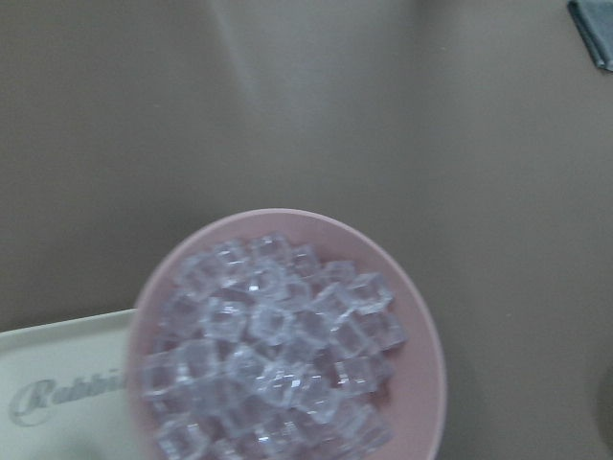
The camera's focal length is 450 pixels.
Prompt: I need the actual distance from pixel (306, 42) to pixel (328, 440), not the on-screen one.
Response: 387 mm

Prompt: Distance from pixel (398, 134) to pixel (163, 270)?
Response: 315 mm

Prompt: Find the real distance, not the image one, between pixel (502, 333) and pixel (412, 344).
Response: 180 mm

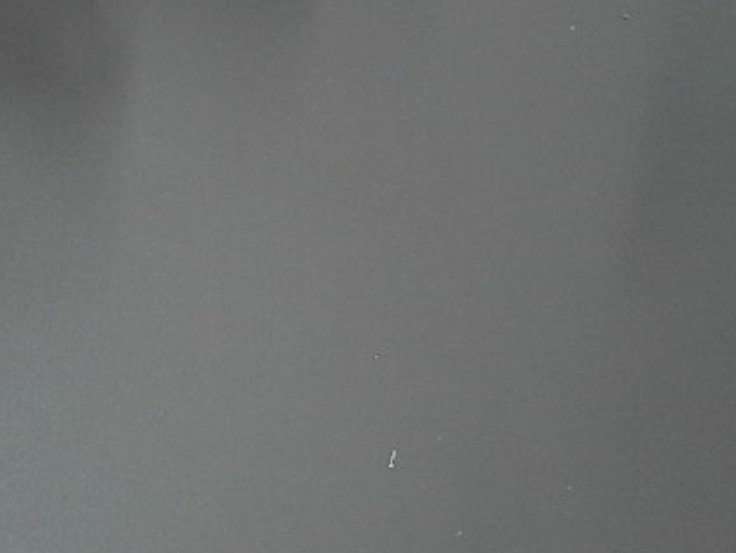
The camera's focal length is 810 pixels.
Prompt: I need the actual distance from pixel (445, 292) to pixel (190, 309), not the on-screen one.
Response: 107 mm

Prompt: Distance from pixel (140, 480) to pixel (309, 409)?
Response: 79 mm

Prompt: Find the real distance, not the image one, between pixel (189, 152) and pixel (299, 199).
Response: 50 mm

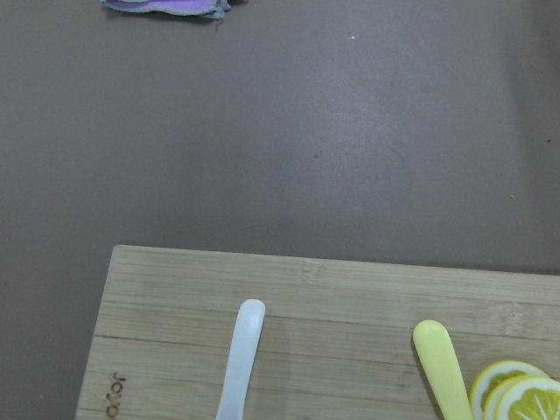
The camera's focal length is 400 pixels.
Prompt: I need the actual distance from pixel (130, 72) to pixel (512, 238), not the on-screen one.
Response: 343 mm

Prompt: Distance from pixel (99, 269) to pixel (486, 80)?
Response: 350 mm

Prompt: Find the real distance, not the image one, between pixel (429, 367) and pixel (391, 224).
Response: 104 mm

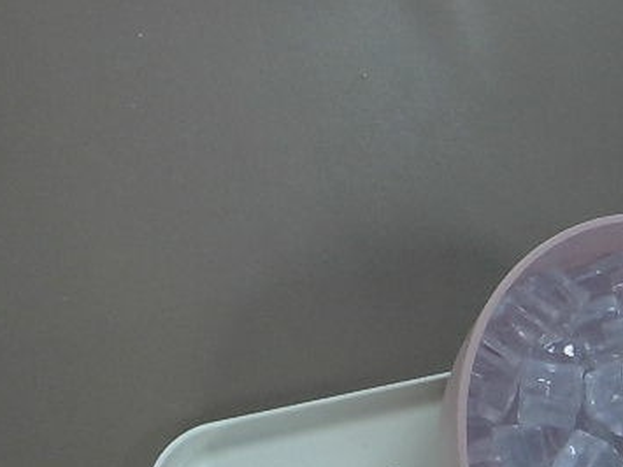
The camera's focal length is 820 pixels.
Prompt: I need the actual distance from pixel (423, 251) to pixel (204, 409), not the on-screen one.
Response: 142 mm

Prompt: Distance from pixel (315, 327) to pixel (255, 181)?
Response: 83 mm

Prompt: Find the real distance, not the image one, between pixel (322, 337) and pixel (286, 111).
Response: 127 mm

